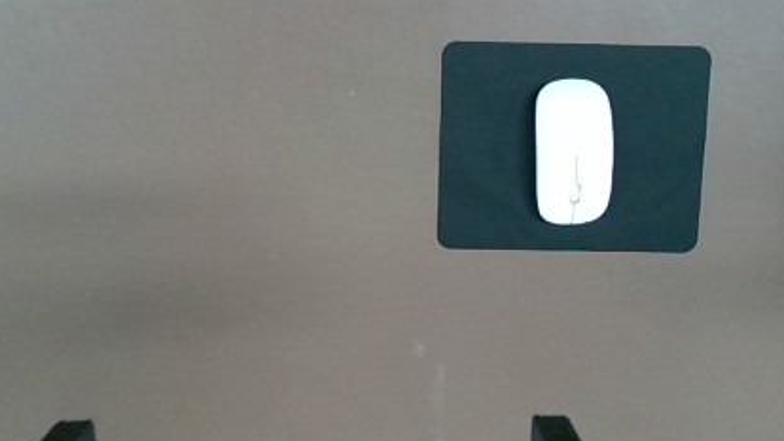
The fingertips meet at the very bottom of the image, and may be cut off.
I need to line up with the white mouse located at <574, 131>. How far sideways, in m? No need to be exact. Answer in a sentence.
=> The TCP must translate sideways to align with the white mouse located at <574, 131>, by 0.17 m to the right.
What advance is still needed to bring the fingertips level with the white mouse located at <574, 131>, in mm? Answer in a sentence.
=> Ignoring sideways offset, the white mouse located at <574, 131> is ahead of the fingertips along the tool axis by 399 mm.
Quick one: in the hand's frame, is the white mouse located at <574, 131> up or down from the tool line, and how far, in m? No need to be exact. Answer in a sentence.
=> The gripper's vertical error to the white mouse located at <574, 131>, expressed in its own frame, is 0.04 m up.
